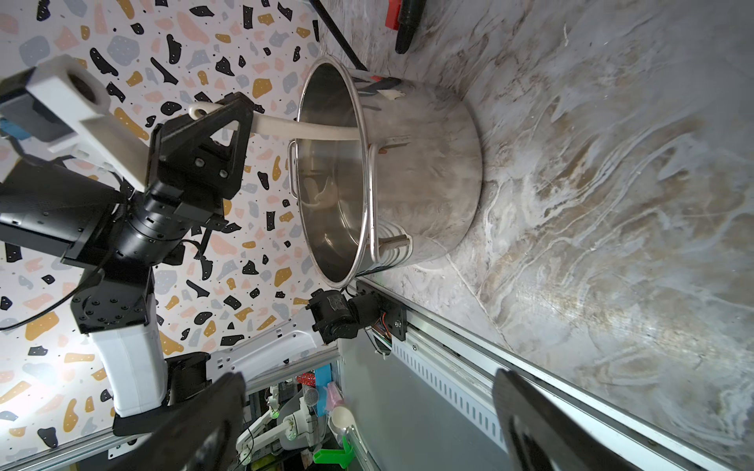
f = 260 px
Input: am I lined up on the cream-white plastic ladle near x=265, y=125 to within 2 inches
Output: Nope
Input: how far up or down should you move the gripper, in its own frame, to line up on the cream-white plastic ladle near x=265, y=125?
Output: Up by 2.5 inches
